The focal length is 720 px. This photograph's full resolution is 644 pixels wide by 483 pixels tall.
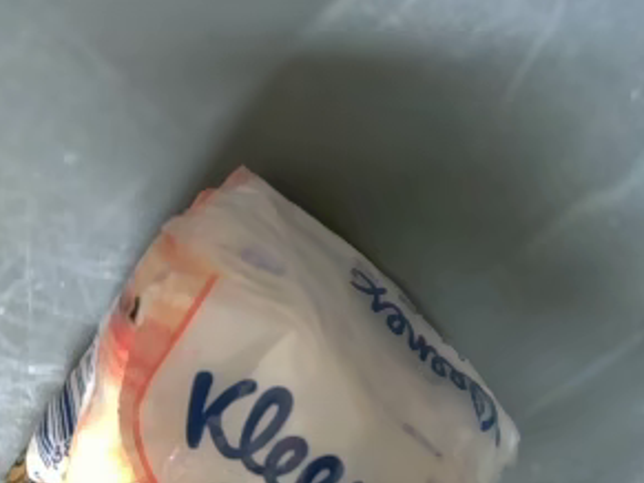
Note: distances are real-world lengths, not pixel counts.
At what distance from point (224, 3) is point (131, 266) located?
34 mm

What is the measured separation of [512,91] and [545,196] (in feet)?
0.04

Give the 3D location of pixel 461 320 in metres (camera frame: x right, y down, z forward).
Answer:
(0.017, 0.010, 0.093)

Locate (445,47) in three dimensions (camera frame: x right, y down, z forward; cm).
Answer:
(1.2, -2.0, 8.0)

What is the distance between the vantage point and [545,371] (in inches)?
3.76

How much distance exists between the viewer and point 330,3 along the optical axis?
0.08 m

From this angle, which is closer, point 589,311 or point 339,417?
point 339,417

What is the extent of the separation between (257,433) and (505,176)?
1.61 inches

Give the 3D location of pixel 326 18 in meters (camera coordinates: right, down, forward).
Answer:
(0.000, -0.023, 0.078)

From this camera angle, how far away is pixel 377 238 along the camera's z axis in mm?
89

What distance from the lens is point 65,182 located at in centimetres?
8.5

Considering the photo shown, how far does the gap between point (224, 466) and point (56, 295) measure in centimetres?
3.8

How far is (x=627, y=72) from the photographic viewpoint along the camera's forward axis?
0.265 feet

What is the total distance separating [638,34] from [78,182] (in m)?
0.06

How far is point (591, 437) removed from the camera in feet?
0.33

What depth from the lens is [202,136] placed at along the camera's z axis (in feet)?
0.27

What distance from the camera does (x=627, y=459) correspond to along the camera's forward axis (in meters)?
0.10

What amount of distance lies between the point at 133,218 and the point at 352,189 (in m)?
0.03

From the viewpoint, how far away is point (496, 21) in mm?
78

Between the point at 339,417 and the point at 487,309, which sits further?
the point at 487,309
